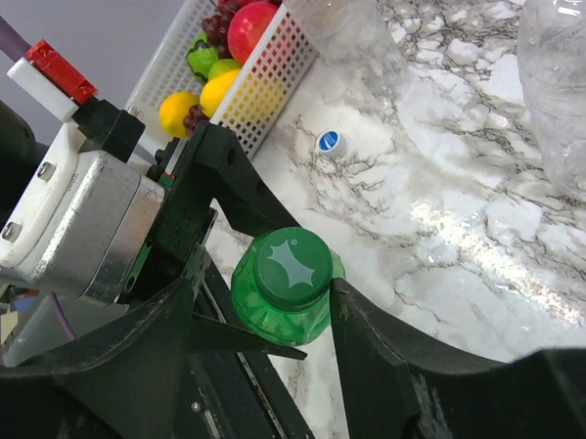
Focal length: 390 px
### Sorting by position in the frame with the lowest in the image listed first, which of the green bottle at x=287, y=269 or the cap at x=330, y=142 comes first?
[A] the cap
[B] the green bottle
[B] the green bottle

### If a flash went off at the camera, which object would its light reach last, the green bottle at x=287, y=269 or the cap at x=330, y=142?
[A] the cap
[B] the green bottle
[A] the cap

